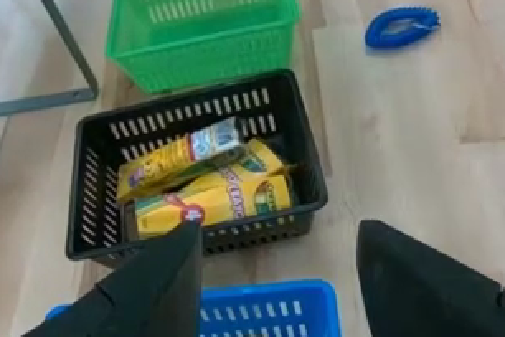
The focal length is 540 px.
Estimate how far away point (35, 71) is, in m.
0.509
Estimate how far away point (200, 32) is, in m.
0.491
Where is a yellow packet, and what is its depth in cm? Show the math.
Location: (184, 159)
Edges: (117, 187), (239, 135)
Apparent span = sqrt((239 - 117)^2 + (187 - 135)^2) = 133 px
Actual span ≈ 9.4 cm
Distance from the camera = focal length * actual span / apparent span = 540 * 9.4 / 133 = 38.2 cm
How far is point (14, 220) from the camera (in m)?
0.402
